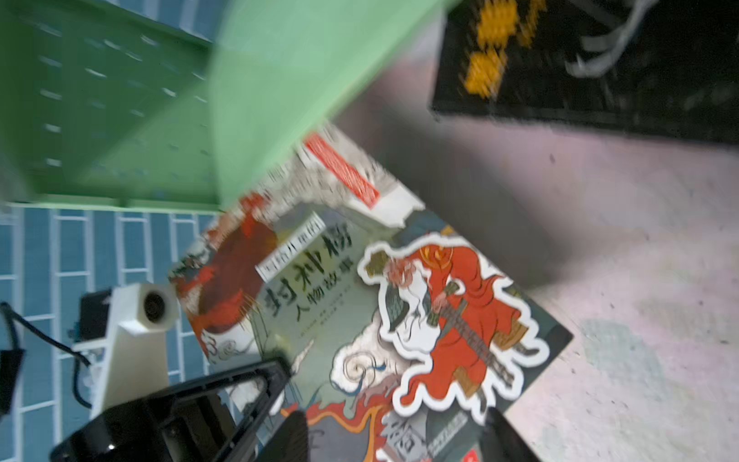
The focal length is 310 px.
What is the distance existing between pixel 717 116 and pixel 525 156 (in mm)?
97

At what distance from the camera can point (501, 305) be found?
153mm

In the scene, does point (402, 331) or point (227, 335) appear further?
point (227, 335)

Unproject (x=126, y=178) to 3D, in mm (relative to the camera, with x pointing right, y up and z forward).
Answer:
(-235, 46, 318)

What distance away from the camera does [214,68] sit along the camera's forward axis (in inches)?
14.44

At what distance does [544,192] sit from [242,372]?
0.225 meters

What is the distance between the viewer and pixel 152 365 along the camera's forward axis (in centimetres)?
19.9

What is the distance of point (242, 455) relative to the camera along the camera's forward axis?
16.7 centimetres

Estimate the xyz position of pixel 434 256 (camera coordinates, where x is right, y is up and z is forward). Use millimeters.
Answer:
(38, -14, 171)

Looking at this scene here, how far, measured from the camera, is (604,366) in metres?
0.177

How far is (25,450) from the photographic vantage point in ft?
1.544

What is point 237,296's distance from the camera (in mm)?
212

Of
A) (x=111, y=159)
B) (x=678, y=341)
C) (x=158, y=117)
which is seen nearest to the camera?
(x=678, y=341)

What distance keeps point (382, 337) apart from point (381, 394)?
0.028 meters

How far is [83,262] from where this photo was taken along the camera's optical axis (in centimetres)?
55.9

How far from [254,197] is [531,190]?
0.659ft

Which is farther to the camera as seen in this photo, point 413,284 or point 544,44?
point 544,44

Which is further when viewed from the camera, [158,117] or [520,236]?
[158,117]

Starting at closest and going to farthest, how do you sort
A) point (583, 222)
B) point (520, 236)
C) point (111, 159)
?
point (583, 222) → point (520, 236) → point (111, 159)

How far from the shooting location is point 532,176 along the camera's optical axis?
8.44 inches

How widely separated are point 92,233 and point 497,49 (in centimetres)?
69.0

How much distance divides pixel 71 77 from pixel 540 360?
43.1 cm

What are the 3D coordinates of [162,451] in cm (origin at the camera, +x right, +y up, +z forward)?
(-10.8, -10.8, 16.2)
